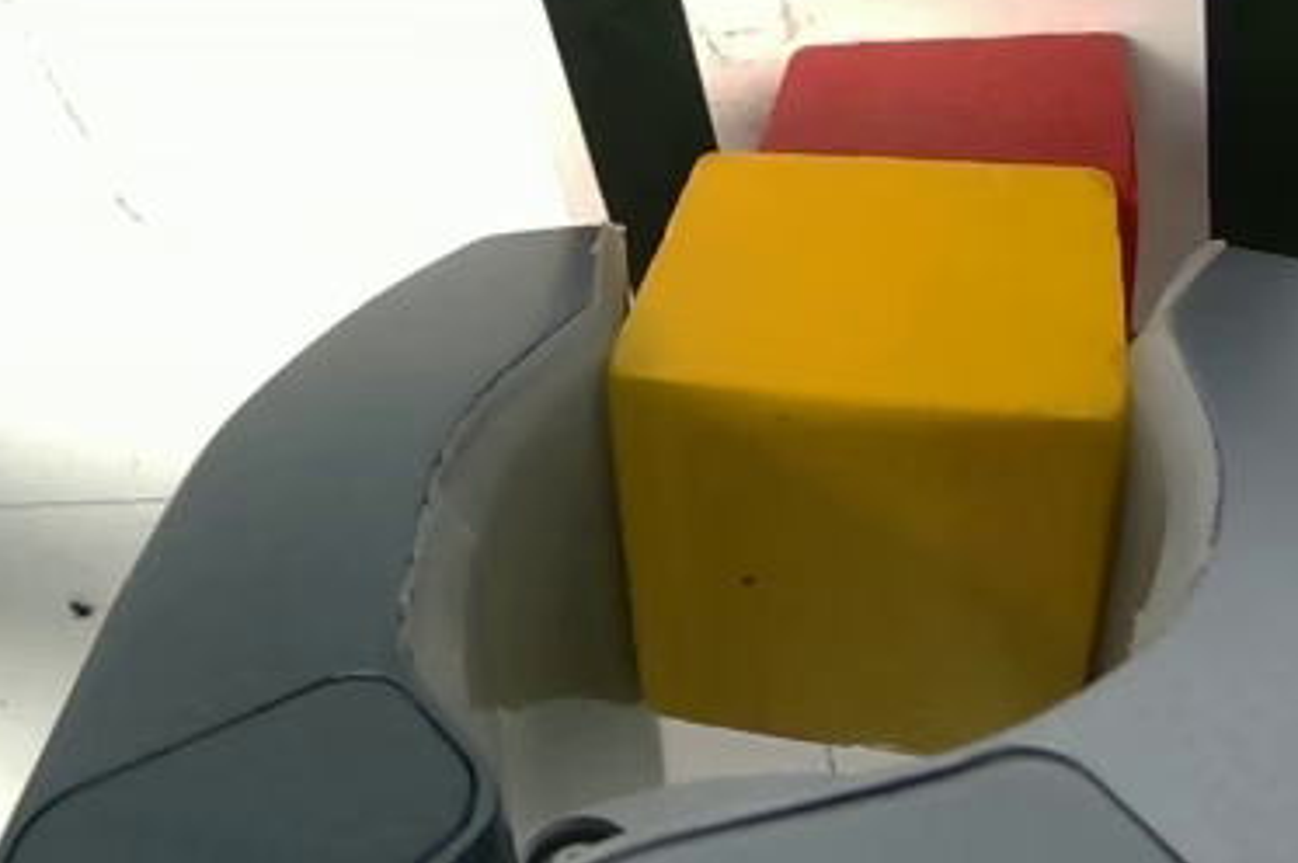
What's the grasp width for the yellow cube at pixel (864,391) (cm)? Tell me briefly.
The true width of the yellow cube at pixel (864,391) is 3.8 cm.
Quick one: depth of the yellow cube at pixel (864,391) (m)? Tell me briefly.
The camera is separated from the yellow cube at pixel (864,391) by 0.101 m.
